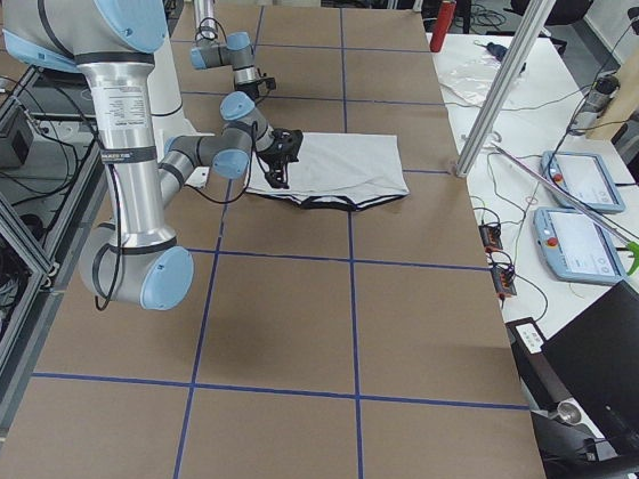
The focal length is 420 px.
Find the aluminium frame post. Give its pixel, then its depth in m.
(539, 18), 1.012 m
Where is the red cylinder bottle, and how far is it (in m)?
(444, 17), 1.991 m
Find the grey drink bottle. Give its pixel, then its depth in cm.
(606, 87), 158.3 cm
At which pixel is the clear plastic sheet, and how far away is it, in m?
(472, 75), 1.973 m
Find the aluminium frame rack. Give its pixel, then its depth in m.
(2, 222), 1.797 m
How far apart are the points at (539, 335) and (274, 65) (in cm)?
147.1
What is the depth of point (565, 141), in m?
1.681
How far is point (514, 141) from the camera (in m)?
1.714
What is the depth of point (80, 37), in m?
0.591
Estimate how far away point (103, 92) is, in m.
0.628
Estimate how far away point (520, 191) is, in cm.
155.9
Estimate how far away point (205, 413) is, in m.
0.986
